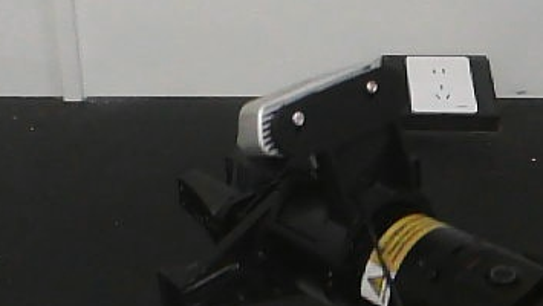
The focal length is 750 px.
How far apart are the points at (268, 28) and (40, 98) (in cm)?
34.2
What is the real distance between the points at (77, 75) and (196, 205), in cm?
67.0
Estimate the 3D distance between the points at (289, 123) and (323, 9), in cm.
71.6
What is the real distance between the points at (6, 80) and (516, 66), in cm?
72.3
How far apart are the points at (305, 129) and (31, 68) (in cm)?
82.2
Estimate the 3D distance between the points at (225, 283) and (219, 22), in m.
0.703
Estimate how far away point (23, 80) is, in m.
1.075
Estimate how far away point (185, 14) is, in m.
1.033
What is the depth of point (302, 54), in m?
1.052
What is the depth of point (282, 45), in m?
1.045
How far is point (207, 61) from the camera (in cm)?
106.2
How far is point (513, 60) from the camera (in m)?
1.056
